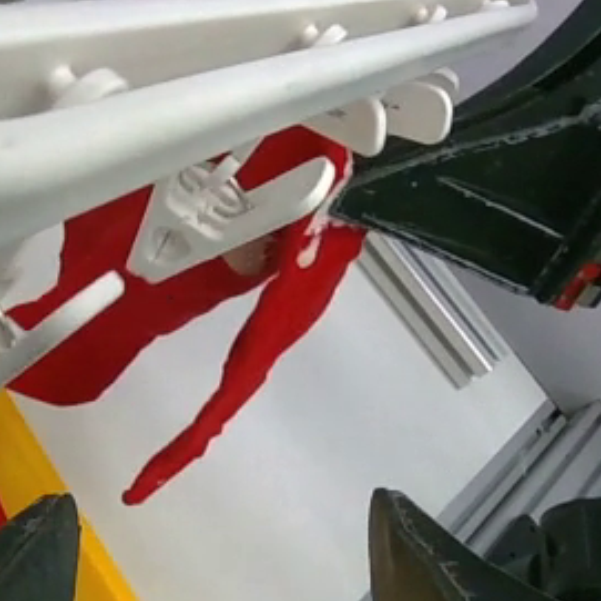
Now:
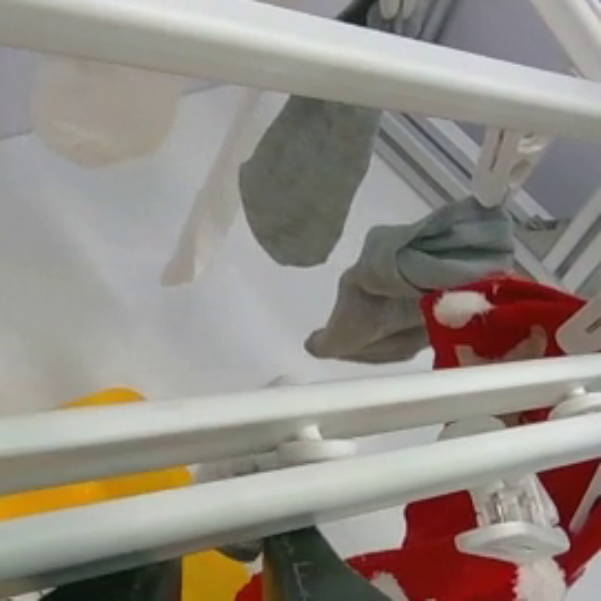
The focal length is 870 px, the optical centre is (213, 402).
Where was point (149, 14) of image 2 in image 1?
out of view
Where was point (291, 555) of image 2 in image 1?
on the gripper
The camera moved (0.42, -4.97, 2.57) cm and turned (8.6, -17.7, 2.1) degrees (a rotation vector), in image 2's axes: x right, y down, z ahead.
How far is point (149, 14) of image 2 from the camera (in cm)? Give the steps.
Same point in image 1: out of view, so can't triangulate
Depth by eye: about 15.1 cm
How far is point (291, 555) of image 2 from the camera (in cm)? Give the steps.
Same point in image 1: it moves with the camera, so can't triangulate
Depth by eye: about 11.1 cm
